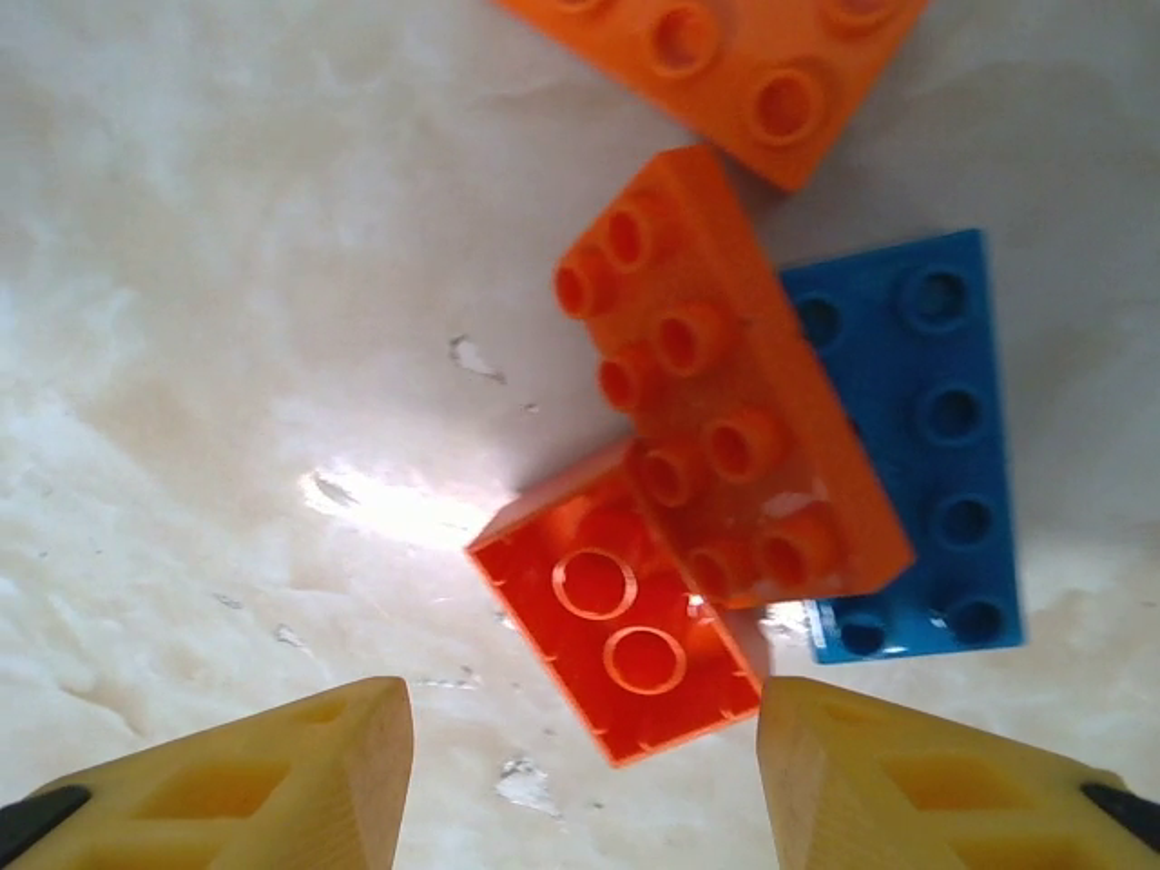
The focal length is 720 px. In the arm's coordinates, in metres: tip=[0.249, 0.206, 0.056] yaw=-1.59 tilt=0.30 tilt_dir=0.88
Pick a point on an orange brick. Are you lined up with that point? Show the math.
Orange brick: pixel (751, 470)
Where the gripper would land: (620, 617)
Gap right in the image ≈ 0.019 m
Gap up in the image ≈ 0.030 m
Image right, in the arm's axes = (cos(yaw), sin(yaw)) = (cos(-1.59), sin(-1.59)) = (-0.019, -1.000)
Image up, in the arm's axes = (-sin(yaw), cos(yaw)) = (1.000, -0.019)
Move = gap right × image right + gap up × image up = 0.019 × (-0.019, -1.000) + 0.030 × (1.000, -0.019) = (0.030, -0.020) m
Target = tip + move = (0.249, 0.206) + (0.030, -0.020) = (0.279, 0.186) m
Length of the move = √(0.030² + (-0.020)²) = 0.036 m
Lined up (within 0.02 m)? 0.036 ≥ 0.02, so no
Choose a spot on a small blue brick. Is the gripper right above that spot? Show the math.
Small blue brick: pixel (896, 318)
Where the gripper would land: (620, 617)
Gap right in the image ≈ 0.038 m
Gap up in the image ≈ 0.049 m
Image right, in the arm's axes = (cos(yaw), sin(yaw)) = (cos(-1.59), sin(-1.59)) = (-0.019, -1.000)
Image up, in the arm's axes = (-sin(yaw), cos(yaw)) = (1.000, -0.019)
Move = gap right × image right + gap up × image up = 0.038 × (-0.019, -1.000) + 0.049 × (1.000, -0.019) = (0.048, -0.039) m
Target = tip + move = (0.249, 0.206) + (0.048, -0.039) = (0.297, 0.167) m
Length of the move = √(0.048² + (-0.039)²) = 0.062 m
Lined up (within 0.02 m)? 0.062 ≥ 0.02, so no
